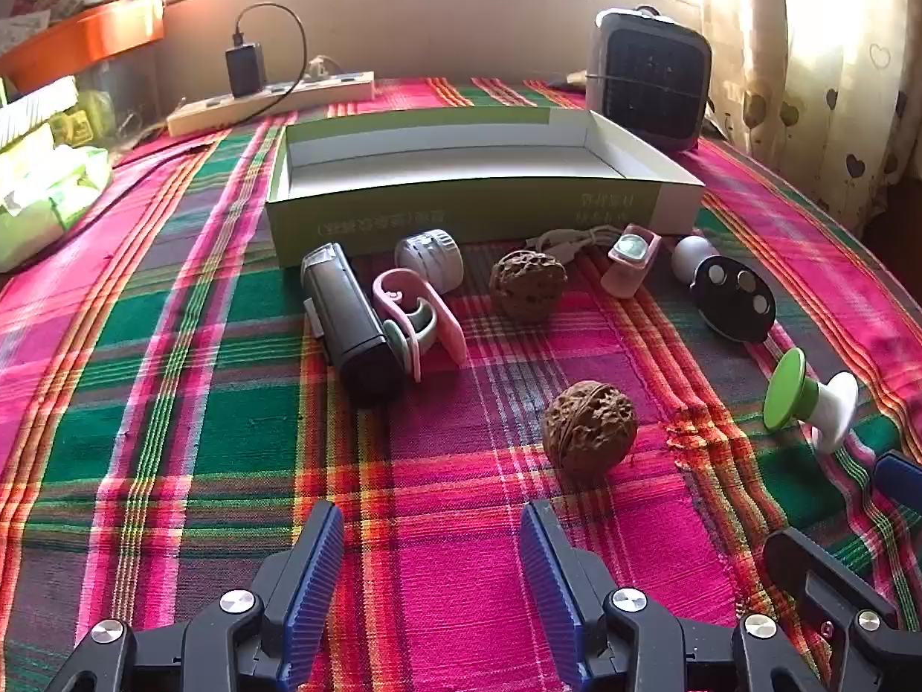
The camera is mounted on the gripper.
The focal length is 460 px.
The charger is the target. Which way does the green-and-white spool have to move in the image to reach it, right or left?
left
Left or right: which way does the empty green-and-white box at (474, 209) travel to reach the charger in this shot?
left
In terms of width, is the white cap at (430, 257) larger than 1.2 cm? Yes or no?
yes
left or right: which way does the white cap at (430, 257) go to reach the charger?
left
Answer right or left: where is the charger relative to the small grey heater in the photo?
left
